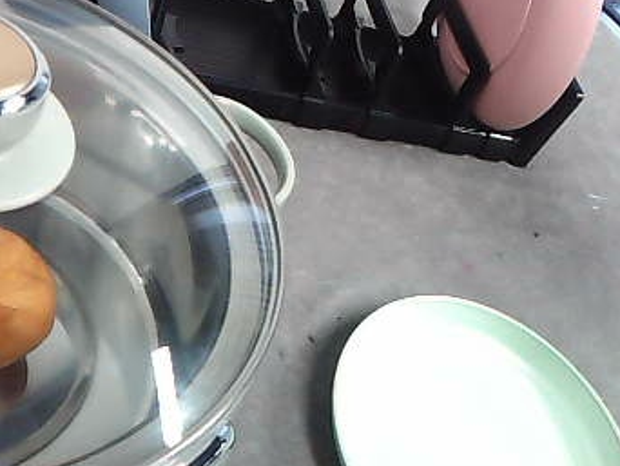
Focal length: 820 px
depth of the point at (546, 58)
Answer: ~0.587m.
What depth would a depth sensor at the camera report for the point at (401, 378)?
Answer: ~0.491m.
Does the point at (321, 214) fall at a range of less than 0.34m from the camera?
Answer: Nope.
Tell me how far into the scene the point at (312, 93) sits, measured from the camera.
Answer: ~0.605m.
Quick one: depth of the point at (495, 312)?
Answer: ~0.533m.
